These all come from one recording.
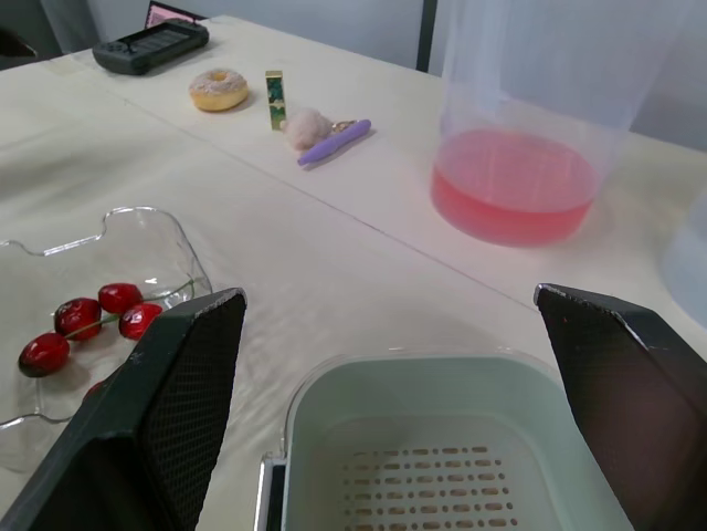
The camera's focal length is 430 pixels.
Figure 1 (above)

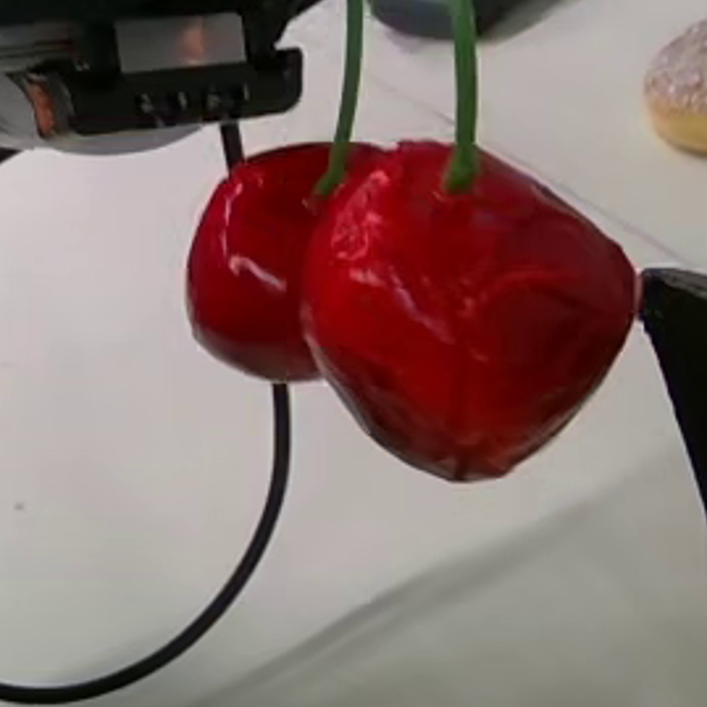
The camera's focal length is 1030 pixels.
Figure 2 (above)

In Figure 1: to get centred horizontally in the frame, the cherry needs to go right.
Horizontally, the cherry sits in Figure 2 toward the right.
